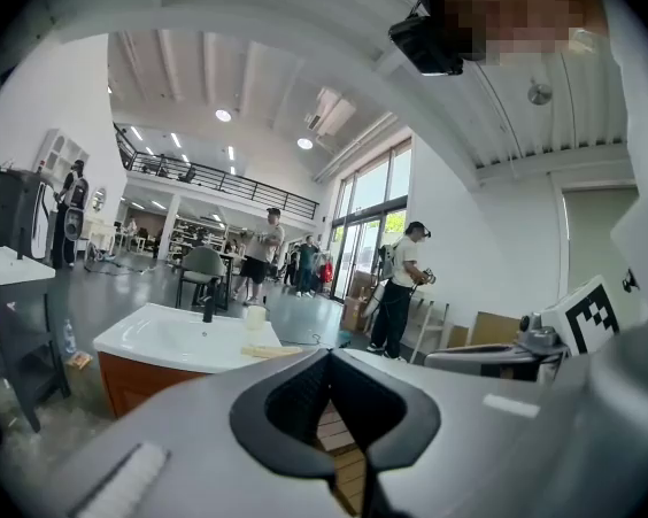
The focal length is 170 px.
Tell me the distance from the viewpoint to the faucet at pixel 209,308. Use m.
0.67 m
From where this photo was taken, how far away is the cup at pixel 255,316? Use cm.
74 cm
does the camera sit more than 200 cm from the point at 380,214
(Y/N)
Y
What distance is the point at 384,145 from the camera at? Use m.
4.31 m
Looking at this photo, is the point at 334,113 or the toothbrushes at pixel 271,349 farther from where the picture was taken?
the point at 334,113
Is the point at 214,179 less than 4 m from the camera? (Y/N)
N
